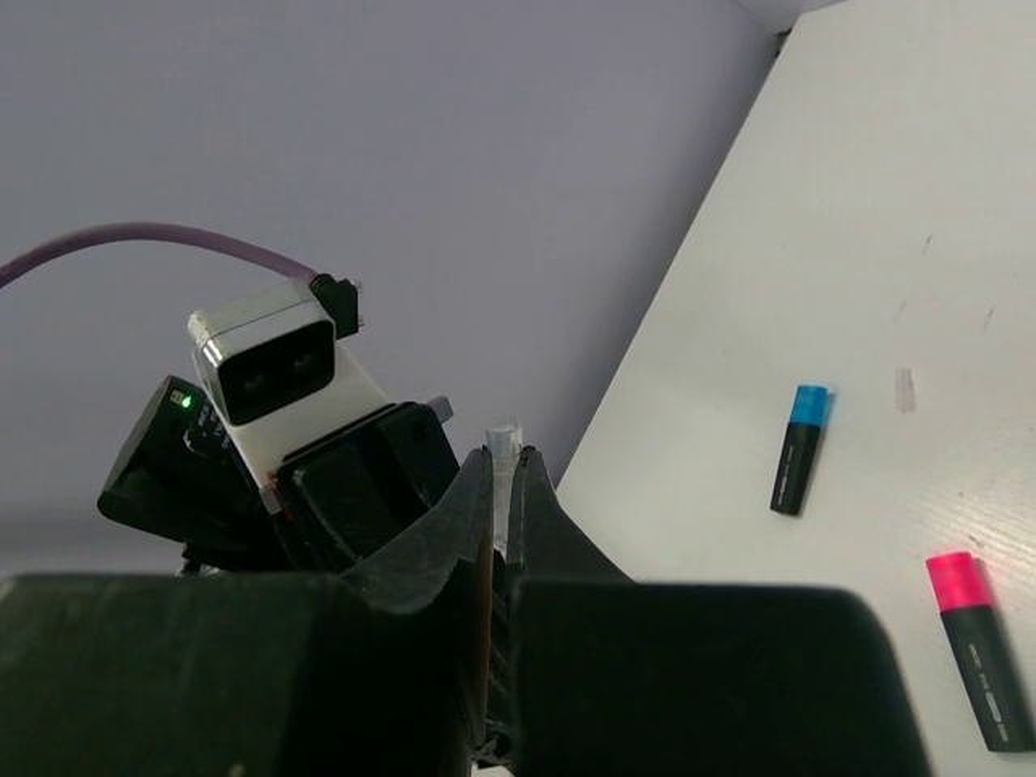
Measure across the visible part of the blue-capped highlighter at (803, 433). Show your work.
Physical size ~ 10.6 cm
Edges: (782, 513), (816, 385)
Apparent size = sqrt((816 - 782)**2 + (513 - 385)**2) = 132 px
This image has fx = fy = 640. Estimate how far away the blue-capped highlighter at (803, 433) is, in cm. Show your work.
Depth = focal length * physical size / apparent size = 640 * 10.6 / 132 = 51.4 cm
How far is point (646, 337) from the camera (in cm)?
74.2
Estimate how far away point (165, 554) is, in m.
0.647
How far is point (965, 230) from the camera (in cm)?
46.6
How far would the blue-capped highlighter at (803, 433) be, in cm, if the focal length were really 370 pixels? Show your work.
Depth = focal length * physical size / apparent size = 370 * 10.6 / 132 = 29.7 cm
